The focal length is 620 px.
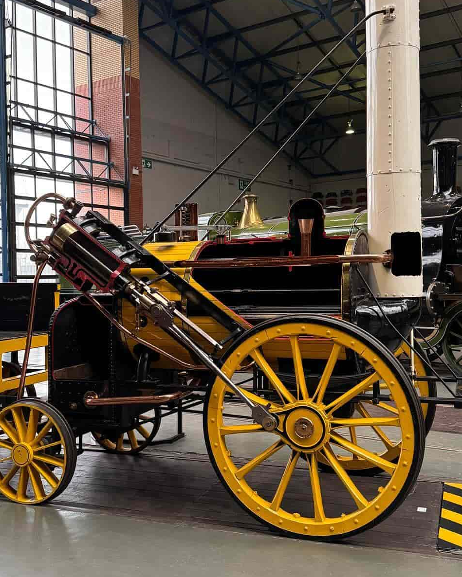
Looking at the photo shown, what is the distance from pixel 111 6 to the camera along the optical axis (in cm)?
1994

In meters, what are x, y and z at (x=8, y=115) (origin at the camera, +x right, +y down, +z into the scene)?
(-5.87, -4.57, 16.07)

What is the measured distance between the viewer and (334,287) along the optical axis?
4032 mm

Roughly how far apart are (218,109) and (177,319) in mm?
23594

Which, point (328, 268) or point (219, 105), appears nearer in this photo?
point (328, 268)

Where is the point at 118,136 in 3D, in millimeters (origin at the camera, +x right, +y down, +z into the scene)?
(-3760, -5067, 20312)

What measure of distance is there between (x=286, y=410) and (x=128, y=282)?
1210 millimetres

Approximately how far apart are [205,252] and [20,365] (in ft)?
10.7

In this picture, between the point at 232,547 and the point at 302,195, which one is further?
the point at 302,195

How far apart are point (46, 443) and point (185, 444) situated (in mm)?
1697

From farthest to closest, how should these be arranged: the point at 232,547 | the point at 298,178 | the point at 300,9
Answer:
1. the point at 298,178
2. the point at 300,9
3. the point at 232,547

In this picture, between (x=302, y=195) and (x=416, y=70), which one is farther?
(x=302, y=195)

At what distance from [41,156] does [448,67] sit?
50.7 feet

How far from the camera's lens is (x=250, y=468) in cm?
333

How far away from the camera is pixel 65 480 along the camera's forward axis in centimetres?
380

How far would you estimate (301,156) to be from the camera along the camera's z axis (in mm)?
31695

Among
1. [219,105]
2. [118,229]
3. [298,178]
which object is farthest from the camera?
[298,178]

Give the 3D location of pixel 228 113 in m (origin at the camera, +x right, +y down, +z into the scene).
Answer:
(-0.11, -7.72, 26.85)

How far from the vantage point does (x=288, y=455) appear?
5.13 meters

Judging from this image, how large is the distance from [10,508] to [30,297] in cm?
232

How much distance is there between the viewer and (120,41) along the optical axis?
19873 mm

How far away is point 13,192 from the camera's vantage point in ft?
52.4

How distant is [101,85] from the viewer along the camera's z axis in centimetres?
2027
